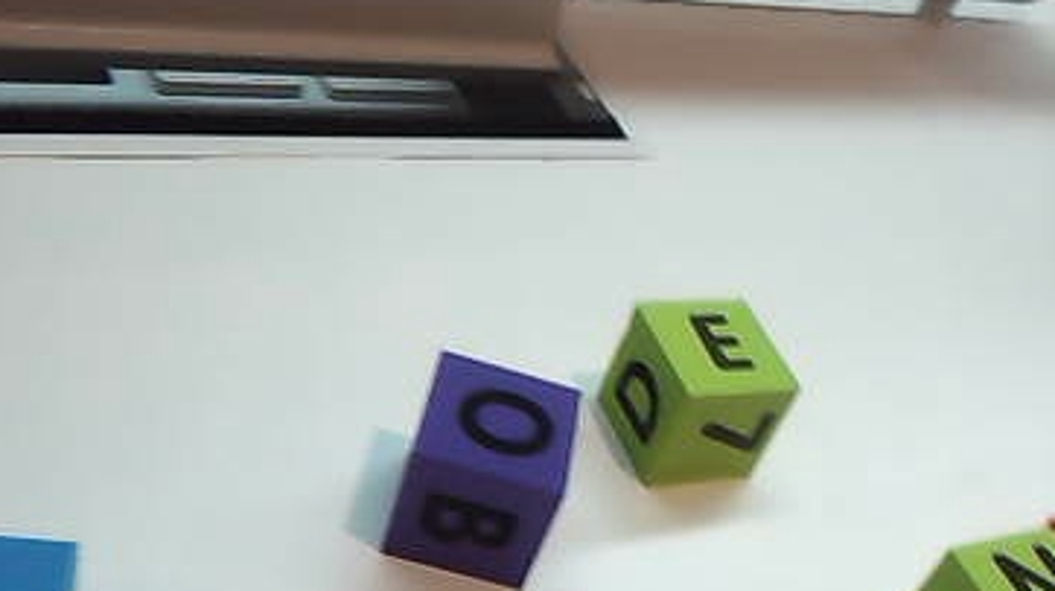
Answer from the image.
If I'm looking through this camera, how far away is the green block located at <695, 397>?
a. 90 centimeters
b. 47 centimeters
b.
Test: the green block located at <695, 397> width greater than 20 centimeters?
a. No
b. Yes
a.
